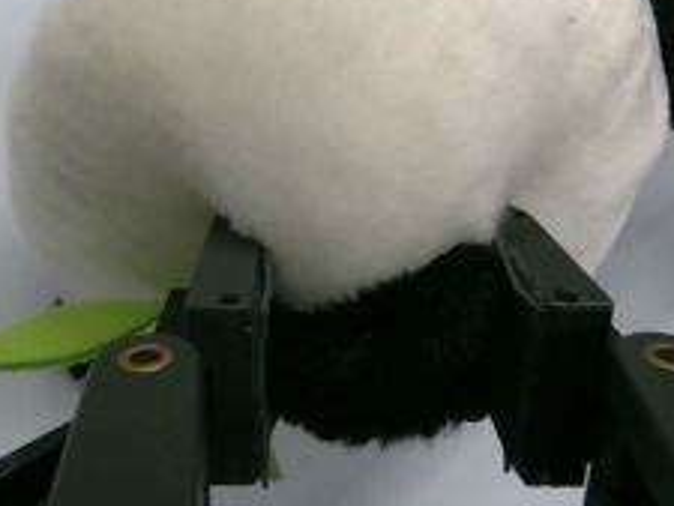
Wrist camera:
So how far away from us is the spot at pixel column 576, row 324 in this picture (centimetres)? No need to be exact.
The distance from the camera to the spot at pixel column 576, row 324 is 8 cm.
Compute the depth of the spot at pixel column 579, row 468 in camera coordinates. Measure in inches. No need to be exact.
The spot at pixel column 579, row 468 sits 3 in from the camera.
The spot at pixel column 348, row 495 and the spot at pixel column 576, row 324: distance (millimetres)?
The spot at pixel column 576, row 324 lies at a distance from the spot at pixel column 348, row 495 of about 116 mm.
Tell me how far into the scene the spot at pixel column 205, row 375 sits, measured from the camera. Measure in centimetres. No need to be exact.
The estimated depth of the spot at pixel column 205, row 375 from the camera is 7 cm.
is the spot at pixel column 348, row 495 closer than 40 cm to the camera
Yes
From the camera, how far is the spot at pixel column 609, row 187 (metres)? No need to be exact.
In this image, the depth of the spot at pixel column 609, row 187 is roughly 0.11 m.
